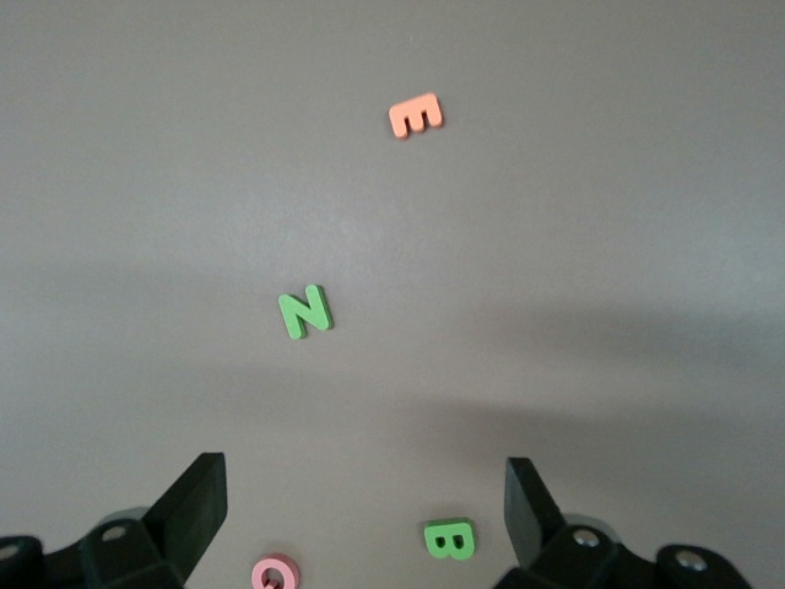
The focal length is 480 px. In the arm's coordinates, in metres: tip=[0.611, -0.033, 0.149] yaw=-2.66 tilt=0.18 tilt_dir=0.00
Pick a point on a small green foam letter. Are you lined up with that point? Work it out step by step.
Small green foam letter: at (296, 312)
Going straight down, the gripper lands at: (418, 391)
Error right in the picture ≈ -0.081 m
Error up in the picture ≈ 0.055 m
Picture right, in the arm's axes = (cos(yaw), sin(yaw)) = (cos(-2.66), sin(-2.66)) = (-0.886, -0.463)
Picture up, in the arm's axes = (-sin(yaw), cos(yaw)) = (0.463, -0.886)
Move = error right · picture right + error up · picture up = -0.081 · (-0.886, -0.463) + 0.055 · (0.463, -0.886) = (0.097, -0.011) m
Goal = tip + move = (0.611, -0.033) + (0.097, -0.011) = (0.708, -0.044) m
Length of the move = √(0.097² + (-0.011)²) = 0.098 m
Lined up (within 0.02 m)? 0.098 ≥ 0.02, so no
